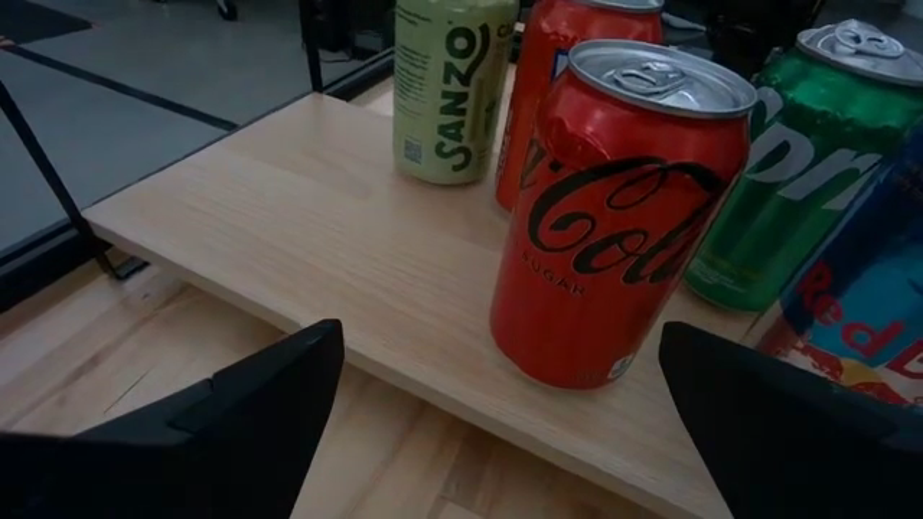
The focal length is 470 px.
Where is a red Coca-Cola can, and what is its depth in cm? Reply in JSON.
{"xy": [620, 216], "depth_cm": 13.3}
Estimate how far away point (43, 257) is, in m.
0.255
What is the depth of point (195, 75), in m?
2.314
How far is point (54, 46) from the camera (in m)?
2.349
